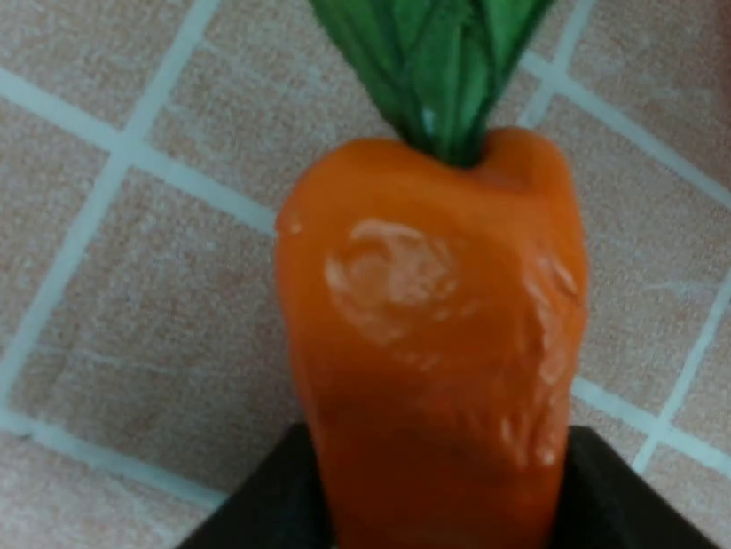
The glossy orange toy carrot at [430, 336] lies at roughly 8.7 cm from the camera.
From the lens, pixel [568, 51] is about 12.8 cm away.
In this image, the depth of pixel [168, 55] is roughly 11.2 cm.
Between pixel [256, 122] and the glossy orange toy carrot at [430, 336], the distance is 4.7 cm.
